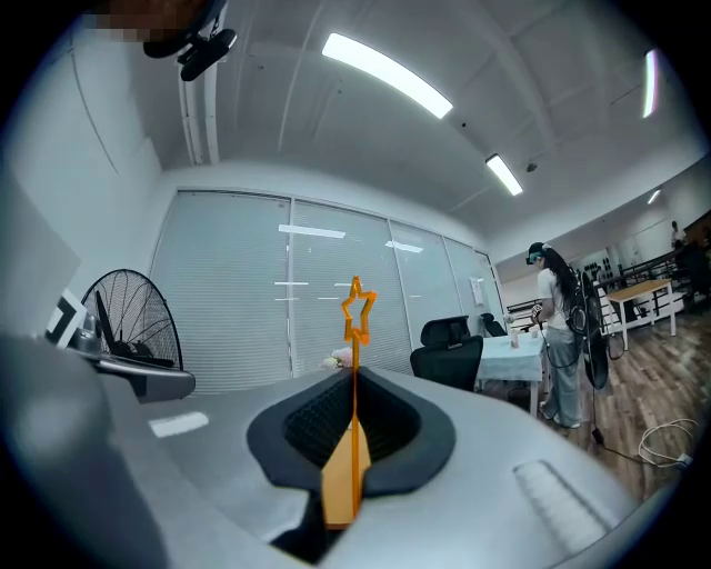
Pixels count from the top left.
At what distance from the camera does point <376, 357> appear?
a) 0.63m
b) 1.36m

b)

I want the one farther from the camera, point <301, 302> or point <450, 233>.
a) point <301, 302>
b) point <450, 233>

b)

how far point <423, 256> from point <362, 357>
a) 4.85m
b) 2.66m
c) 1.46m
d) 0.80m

c)

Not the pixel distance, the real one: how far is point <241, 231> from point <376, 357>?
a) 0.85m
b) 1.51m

b)

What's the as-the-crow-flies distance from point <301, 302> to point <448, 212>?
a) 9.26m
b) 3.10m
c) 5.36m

b)

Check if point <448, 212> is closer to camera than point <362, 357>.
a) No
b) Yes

a)

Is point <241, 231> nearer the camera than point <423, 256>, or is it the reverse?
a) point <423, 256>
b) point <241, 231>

b)

